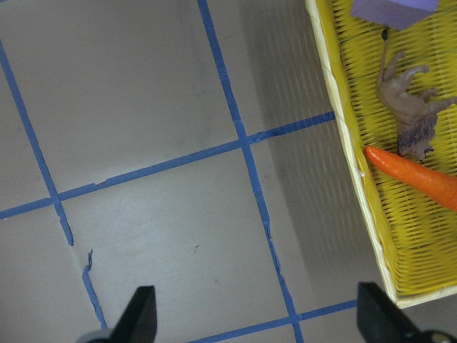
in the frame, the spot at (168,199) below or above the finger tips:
above
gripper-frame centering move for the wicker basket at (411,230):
right 7.8 inches, down 1.3 inches
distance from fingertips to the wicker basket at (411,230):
11.9 inches
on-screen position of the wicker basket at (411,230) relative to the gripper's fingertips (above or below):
above
